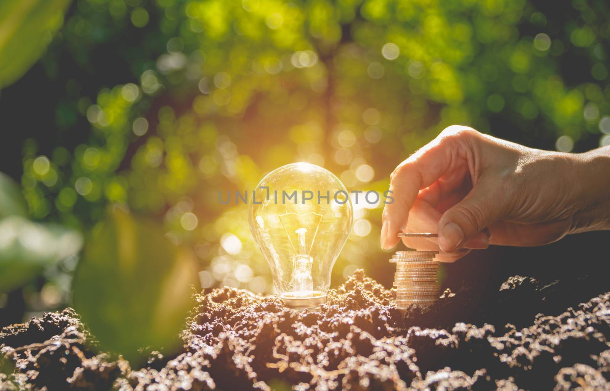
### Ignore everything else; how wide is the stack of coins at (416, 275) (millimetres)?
Around 22 millimetres, I'd say.

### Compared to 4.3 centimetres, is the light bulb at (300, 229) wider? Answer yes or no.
yes

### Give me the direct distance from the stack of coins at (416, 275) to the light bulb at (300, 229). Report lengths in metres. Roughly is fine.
I'd say 0.07 metres.

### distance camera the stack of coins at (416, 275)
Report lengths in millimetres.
It's 338 millimetres away.

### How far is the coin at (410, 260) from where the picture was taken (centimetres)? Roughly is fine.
Around 34 centimetres.

